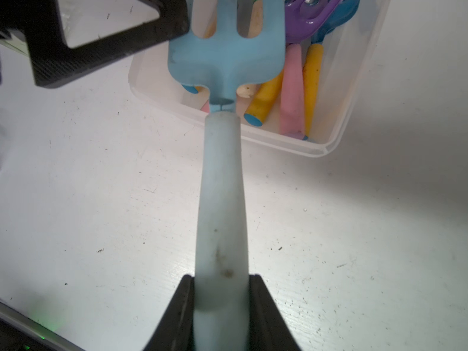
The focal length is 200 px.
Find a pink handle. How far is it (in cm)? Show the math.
Pixel: (293, 84)
Opposite edges: (281, 91), (303, 91)
Size in the image = 303 - 281 = 22 px
Actual size ≈ 2.3 cm
Depth = focal length · actual size / size in the image = 200 · 2.3 / 22 = 20.9 cm
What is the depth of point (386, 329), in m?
0.212
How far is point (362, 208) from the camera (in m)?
0.228
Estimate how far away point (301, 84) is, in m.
0.219
